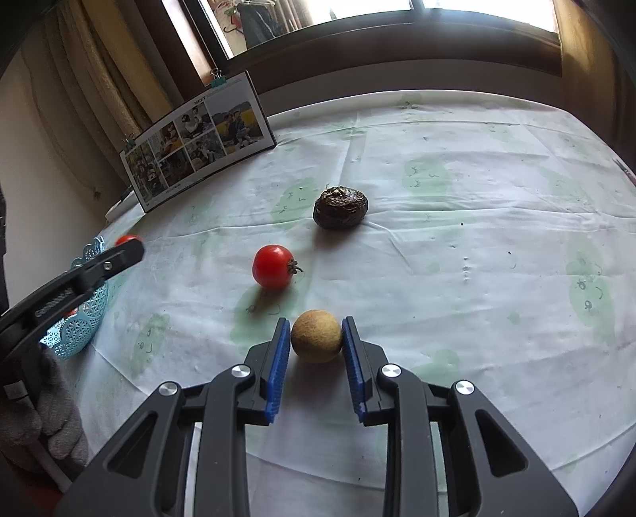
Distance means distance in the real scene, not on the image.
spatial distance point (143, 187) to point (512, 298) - 54.0 centimetres
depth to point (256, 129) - 33.7 centimetres
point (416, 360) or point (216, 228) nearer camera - Point (416, 360)
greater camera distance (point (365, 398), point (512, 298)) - Point (512, 298)
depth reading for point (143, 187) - 36.7 centimetres
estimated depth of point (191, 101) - 30.0 centimetres
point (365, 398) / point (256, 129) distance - 38.5 centimetres
